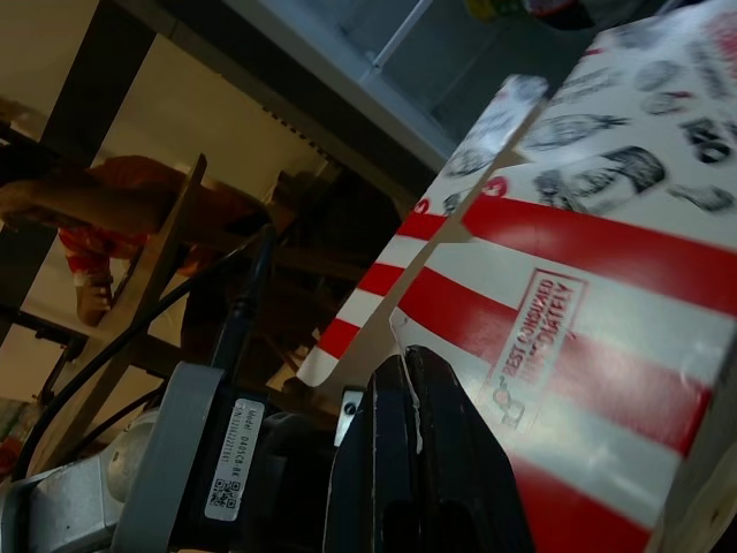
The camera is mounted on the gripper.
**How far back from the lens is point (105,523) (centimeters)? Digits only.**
16

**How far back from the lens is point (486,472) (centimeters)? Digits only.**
7

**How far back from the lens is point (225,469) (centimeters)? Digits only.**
13

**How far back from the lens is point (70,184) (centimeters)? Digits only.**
97

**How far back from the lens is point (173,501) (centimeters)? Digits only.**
12

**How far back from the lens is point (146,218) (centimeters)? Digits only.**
97

